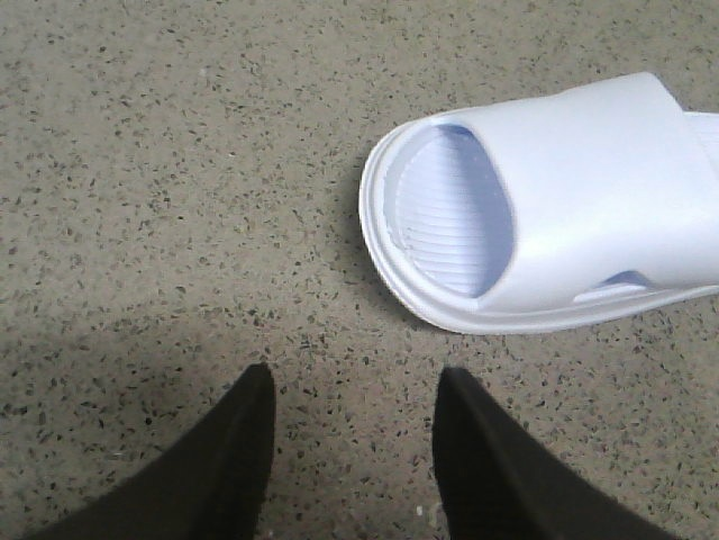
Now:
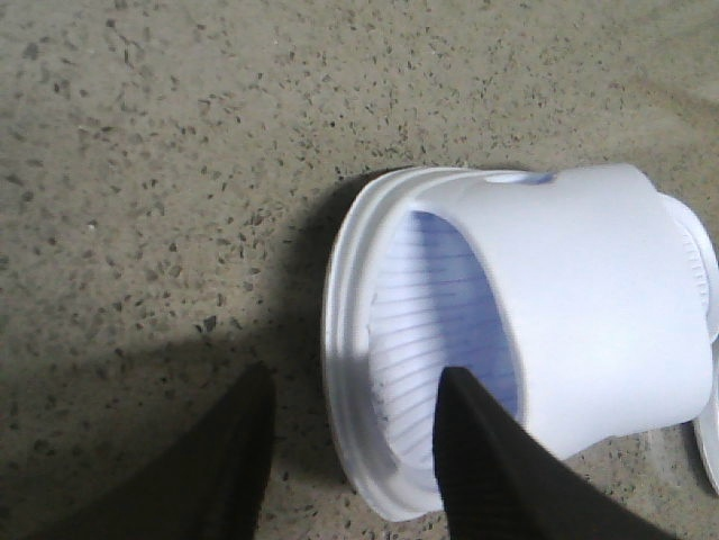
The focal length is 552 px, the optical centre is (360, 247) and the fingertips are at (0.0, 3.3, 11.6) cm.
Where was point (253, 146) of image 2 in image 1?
[330, 112]
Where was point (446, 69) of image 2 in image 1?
[492, 54]
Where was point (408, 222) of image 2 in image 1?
[435, 133]
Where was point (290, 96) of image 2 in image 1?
[357, 82]
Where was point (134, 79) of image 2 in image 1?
[256, 81]
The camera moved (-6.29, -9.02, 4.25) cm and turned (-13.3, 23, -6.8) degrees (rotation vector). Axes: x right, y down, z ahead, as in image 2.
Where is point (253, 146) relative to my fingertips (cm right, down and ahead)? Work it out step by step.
In image 1: (330, 112)
Lens distortion: small
Without the rotation = (330, 112) rotated by (13.3, -23, 6.8) degrees = (103, -79)
Shift in y = -79 − 146 = -225 px
Pixels from centre = -79 − 247 = -326 px
Depth = (focal length × move down − pixels from centre × move ahead) ÷ shift = (552 × (-9.02) − (-326) × 4.25) ÷ (-225) = (-4979.04 − (-1385.5)) ÷ (-225) = -3593.54 ÷ (-225) = 16.0 cm
Right of the camera = (x − centre x) × depth ÷ focal length = (253 − 360) × 16.0 ÷ 552 = -3.1 cm
Down from the camera = (y − centre y) × depth ÷ focal length = (146 − 247) × 16.0 ÷ 552 = -2.9 cm
From the fingertips = (right, down, depth) − fingertips = (-3.1, -2.9, 16.0) − (0.0, 3.3, 11.6) = (-3.1, -6.2, 4.4) cm
If I closed now, would that point be between the fingertips? no
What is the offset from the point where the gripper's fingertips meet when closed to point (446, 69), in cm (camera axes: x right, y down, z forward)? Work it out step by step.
In image 1: (492, 54)
Lens distortion: small
Without the rotation = (492, 54) rotated by (13.3, -23, 6.8) degrees = (301, -94)
Shift in y = -94 − 69 = -163 px
Pixels from centre = -94 − 247 = -341 px
Depth = (focal length × move down − pixels from centre × move ahead) ÷ shift = (552 × (-9.02) − (-341) × 4.25) ÷ (-163) = (-4979.04 − (-1449.25)) ÷ (-163) = -3529.79 ÷ (-163) = 21.7 cm
Right of the camera = (x − centre x) × depth ÷ focal length = (446 − 360) × 21.7 ÷ 552 = 3.4 cm
Down from the camera = (y − centre y) × depth ÷ focal length = (69 − 247) × 21.7 ÷ 552 = -7.0 cm
From the fingertips = (right, down, depth) − fingertips = (3.4, -7.0, 21.7) − (0.0, 3.3, 11.6) = (3.4, -10.3, 10.1) cm
If I closed now, would that point be between the fingertips? no
